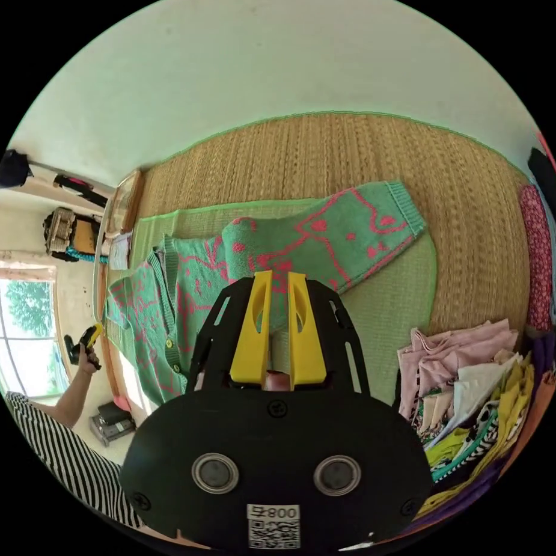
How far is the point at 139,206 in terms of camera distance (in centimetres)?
66.1

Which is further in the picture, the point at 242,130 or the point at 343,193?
the point at 242,130

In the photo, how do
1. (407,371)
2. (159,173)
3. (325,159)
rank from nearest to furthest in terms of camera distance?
(407,371) → (325,159) → (159,173)

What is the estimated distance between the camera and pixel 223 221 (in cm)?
44.2

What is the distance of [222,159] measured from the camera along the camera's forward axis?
1.508 ft

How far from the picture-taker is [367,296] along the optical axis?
0.309m

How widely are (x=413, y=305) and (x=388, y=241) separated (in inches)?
5.59

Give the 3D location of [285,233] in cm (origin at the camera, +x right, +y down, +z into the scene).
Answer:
(1.6, -9.3, 34.3)

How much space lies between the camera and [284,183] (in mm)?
388

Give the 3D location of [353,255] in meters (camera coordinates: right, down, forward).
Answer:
(0.148, -0.045, 0.312)

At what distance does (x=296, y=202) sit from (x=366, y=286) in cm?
24.4

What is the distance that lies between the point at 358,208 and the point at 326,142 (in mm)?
221

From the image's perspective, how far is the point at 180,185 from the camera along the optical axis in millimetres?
532

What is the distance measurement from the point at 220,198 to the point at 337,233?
353mm

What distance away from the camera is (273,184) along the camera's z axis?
1.296ft

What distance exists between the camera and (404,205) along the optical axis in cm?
27.4

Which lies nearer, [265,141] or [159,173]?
[265,141]

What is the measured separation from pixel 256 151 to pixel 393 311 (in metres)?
0.546

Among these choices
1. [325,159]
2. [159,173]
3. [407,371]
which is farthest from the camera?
[159,173]

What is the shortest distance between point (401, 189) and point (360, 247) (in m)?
0.170

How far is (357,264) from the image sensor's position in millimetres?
308

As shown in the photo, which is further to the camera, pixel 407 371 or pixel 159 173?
pixel 159 173

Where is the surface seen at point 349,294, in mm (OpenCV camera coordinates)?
(145, 34, 321)
